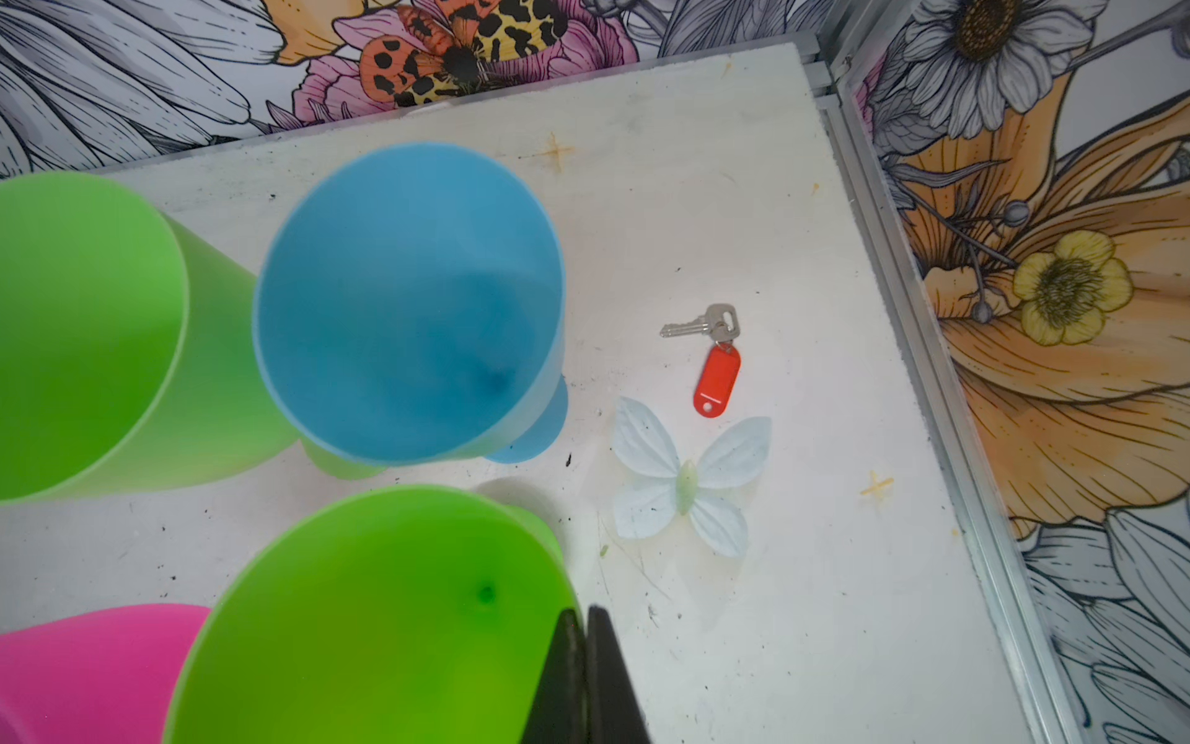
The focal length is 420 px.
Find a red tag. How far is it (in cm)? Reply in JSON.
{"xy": [721, 367], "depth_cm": 27.8}
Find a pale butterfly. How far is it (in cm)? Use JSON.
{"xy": [675, 487], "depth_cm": 26.6}
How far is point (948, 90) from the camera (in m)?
0.301
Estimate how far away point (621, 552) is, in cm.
26.0
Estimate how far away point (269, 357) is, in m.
0.110
